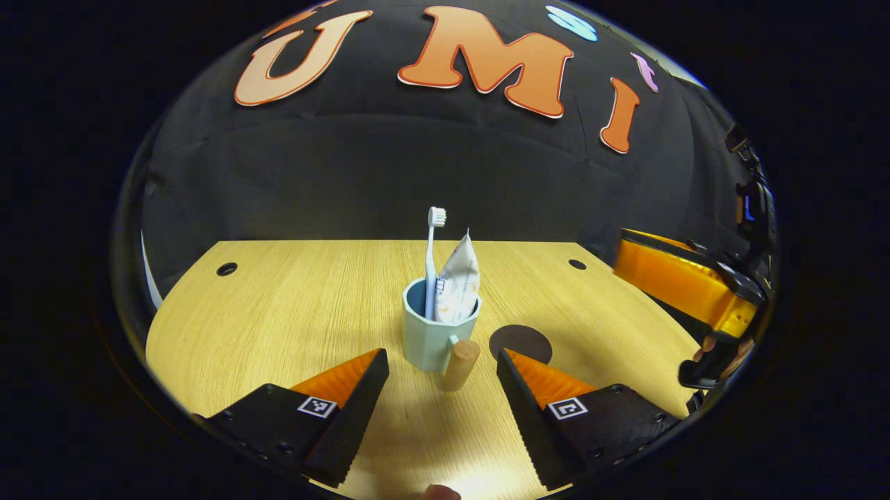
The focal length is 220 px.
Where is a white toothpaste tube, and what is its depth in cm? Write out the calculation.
Position in the image: (459, 281)
Opposite edges: (438, 275), (479, 277)
Size in pixels = √((479 − 438)² + (277 − 275)²) = 41 px
Actual size ≈ 3.9 cm
Distance = focal length × actual size / size in pixels = 220 × 3.9 / 41 = 20.9 cm
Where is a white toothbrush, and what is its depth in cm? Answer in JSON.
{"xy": [430, 279], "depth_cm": 22.0}
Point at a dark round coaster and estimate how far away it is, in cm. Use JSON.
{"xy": [520, 342], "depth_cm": 29.4}
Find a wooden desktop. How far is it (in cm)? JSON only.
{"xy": [278, 312], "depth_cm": 26.1}
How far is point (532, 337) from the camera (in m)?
0.303
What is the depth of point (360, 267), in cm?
41.9
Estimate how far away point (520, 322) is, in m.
0.333
